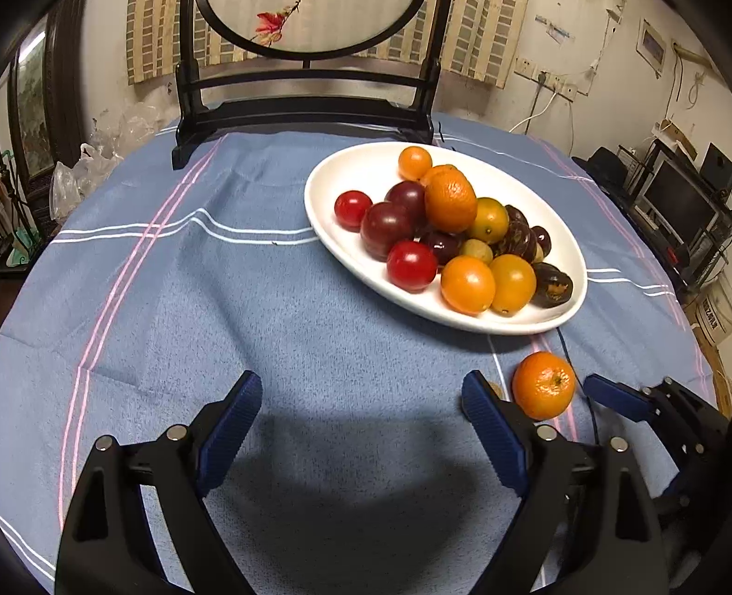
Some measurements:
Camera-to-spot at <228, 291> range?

about 17.4 centimeters

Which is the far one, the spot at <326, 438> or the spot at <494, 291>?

the spot at <494, 291>

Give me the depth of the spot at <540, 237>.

about 21.5 centimeters

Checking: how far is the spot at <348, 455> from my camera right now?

about 12.3 centimeters

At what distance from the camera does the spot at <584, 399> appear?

about 15.2 centimeters

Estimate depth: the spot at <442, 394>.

about 15.1 centimeters

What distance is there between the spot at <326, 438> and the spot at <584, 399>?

about 18.1 centimeters

